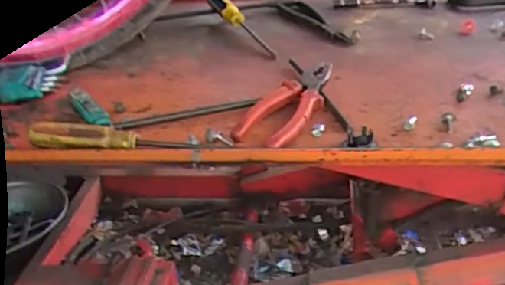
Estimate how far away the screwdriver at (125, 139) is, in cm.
52.6
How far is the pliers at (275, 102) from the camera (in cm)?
57.5
